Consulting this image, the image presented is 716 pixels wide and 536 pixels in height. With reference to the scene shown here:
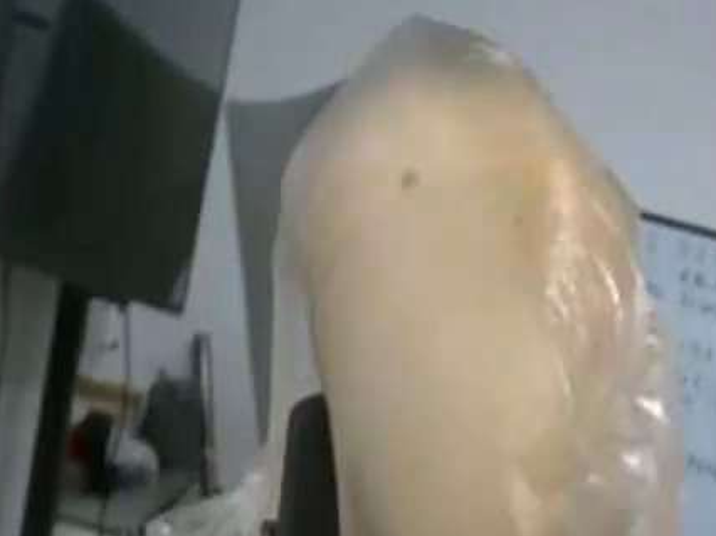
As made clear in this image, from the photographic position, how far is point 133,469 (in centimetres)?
211.2

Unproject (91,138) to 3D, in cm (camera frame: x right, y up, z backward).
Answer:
(-29.0, 10.4, -90.4)

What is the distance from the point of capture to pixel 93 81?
884 mm

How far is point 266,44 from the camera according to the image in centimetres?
303.6

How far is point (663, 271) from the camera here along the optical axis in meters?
2.762

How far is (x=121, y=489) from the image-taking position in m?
1.965

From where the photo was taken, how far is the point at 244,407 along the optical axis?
9.407 ft

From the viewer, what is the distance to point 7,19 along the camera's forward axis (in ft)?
2.135

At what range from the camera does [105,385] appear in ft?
8.279

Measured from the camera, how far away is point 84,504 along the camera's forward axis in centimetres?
175.8
